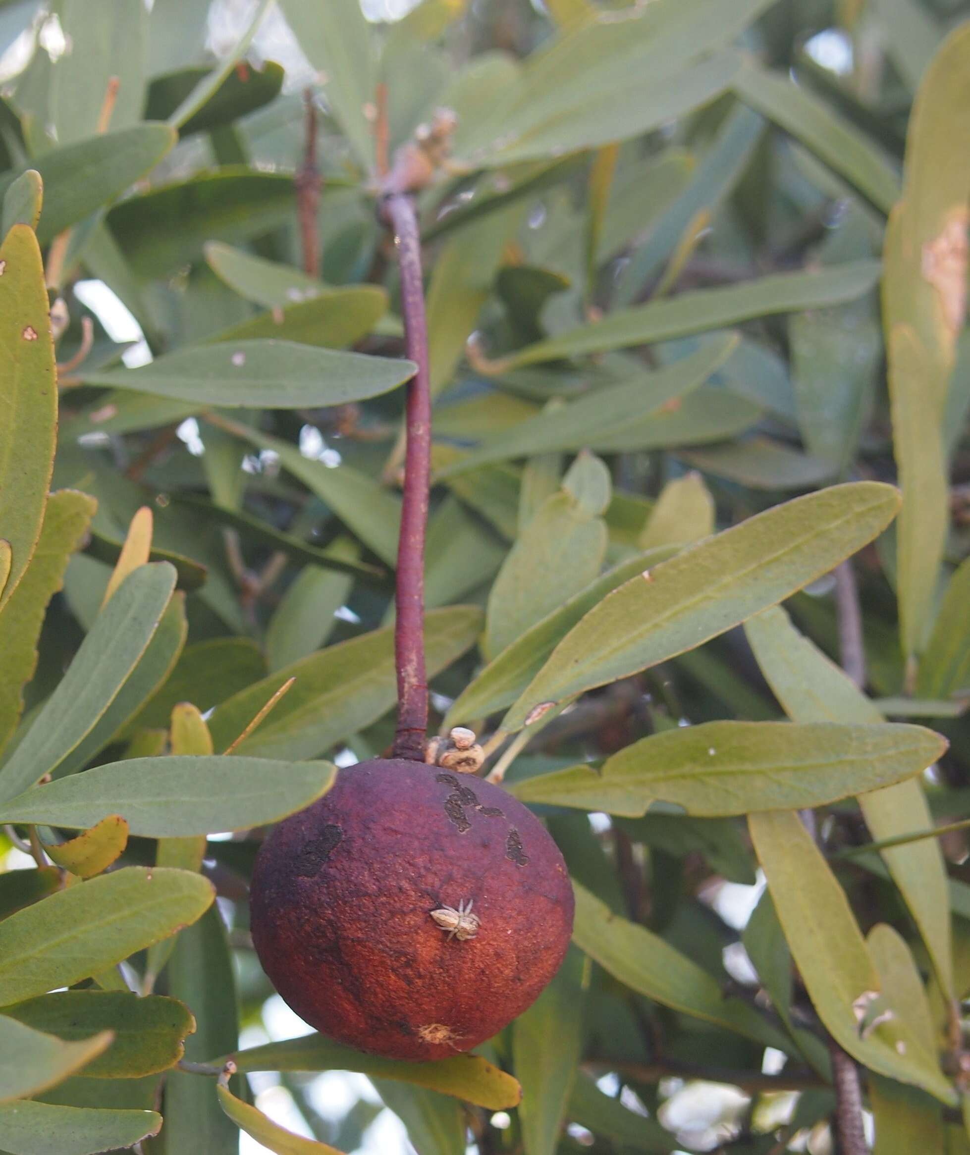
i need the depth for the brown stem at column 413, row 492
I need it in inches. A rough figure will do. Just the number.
9
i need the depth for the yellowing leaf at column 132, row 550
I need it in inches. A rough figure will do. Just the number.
9
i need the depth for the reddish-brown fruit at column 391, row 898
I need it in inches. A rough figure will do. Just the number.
8
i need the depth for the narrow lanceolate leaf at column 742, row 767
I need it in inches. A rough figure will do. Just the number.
9
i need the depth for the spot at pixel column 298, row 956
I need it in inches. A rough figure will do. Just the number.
8
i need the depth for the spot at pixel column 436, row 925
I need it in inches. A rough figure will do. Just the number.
8
